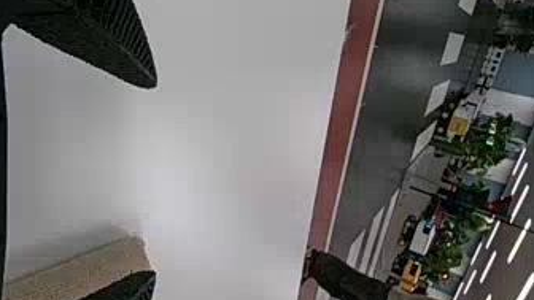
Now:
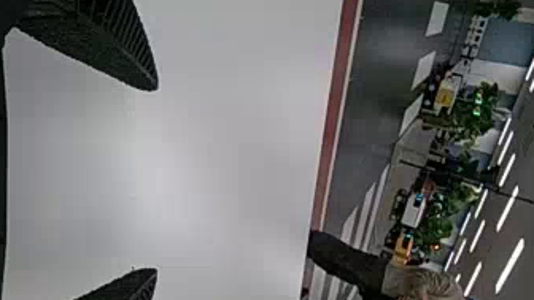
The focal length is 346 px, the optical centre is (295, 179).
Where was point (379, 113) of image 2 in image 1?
[391, 137]
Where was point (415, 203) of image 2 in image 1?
[424, 230]
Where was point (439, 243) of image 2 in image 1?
[448, 272]
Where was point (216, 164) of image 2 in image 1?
[217, 188]
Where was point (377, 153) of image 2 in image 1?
[387, 177]
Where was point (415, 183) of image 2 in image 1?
[426, 210]
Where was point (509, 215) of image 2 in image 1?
[520, 247]
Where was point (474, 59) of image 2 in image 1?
[489, 89]
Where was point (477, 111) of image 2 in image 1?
[490, 141]
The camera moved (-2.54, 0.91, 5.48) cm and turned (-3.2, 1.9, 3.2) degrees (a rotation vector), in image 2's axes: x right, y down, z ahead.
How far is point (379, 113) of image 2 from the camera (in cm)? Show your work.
Same point in image 1: (391, 137)
Lens distortion: small
Without the rotation = (391, 137) rotated by (3.2, -1.9, -3.2) degrees = (377, 113)
Parallax in x = 377 - 379 = -2 px, too small to triangulate
Depth by eye: about 450.9 cm
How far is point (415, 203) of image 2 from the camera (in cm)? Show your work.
Same point in image 1: (424, 230)
Lens distortion: small
Without the rotation = (424, 230) rotated by (3.2, -1.9, -3.2) degrees = (412, 203)
Parallax in x = 412 - 415 = -3 px, too small to triangulate
Depth by eye: about 782.7 cm
